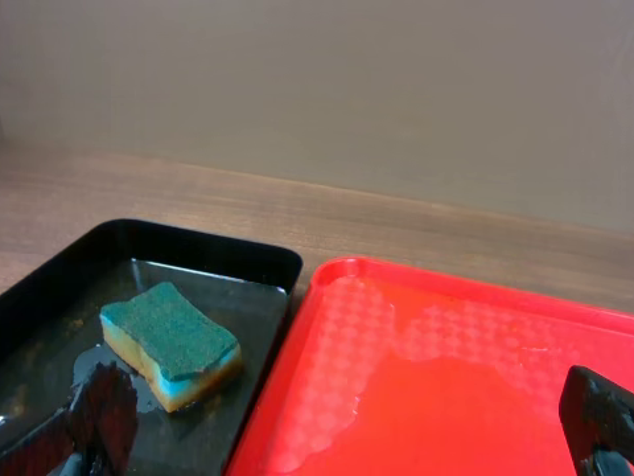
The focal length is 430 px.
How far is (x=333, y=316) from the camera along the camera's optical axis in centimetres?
36.9

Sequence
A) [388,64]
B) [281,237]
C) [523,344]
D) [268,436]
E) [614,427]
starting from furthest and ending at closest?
[388,64]
[281,237]
[523,344]
[268,436]
[614,427]

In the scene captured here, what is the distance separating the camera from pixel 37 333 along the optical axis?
1.063ft

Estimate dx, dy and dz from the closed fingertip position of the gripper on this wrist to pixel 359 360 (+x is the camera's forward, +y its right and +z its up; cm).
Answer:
(23.3, 2.7, -6.0)

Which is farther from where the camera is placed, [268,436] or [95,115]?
[95,115]

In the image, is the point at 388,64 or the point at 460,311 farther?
the point at 388,64

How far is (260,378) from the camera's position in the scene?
0.306 meters

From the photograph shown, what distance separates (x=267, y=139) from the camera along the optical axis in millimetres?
606

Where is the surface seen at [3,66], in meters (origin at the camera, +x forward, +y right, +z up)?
(0.613, -0.426, 0.233)

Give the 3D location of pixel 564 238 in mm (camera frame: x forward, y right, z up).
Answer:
(552, 334, -1)

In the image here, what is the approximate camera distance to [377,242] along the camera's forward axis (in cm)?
49.3

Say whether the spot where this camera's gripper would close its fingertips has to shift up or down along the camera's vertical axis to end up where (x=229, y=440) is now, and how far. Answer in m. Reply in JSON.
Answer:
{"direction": "down", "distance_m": 0.089}

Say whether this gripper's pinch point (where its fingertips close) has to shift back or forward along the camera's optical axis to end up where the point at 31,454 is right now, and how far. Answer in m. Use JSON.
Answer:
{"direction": "back", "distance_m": 0.026}

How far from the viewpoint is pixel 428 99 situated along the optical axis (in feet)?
1.795

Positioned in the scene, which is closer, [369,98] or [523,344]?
[523,344]

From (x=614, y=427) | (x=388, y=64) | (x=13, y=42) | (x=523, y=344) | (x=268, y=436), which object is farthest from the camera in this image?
(x=13, y=42)

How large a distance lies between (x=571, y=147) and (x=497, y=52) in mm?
164

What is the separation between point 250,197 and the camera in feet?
1.841

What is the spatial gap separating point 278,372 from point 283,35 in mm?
419

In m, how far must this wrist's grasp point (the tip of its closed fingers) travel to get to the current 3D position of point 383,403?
0.220

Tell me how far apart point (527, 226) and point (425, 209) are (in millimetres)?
143

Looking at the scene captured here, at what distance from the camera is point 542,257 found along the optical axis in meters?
0.502

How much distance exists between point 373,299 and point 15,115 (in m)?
0.593

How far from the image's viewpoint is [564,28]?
48.3 cm

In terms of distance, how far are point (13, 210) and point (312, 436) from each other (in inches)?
16.24

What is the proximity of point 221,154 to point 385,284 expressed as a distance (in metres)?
0.336

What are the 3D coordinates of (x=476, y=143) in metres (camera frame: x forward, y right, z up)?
(0.564, 0.215, 0.128)
